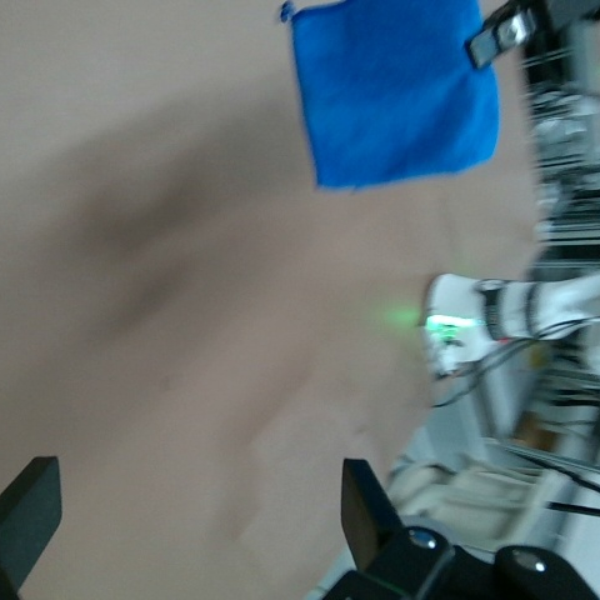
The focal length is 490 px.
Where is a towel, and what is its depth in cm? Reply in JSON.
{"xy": [398, 105], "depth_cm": 37.2}
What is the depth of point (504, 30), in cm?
36.4
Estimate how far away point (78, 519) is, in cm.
56.5
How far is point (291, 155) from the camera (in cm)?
76.6
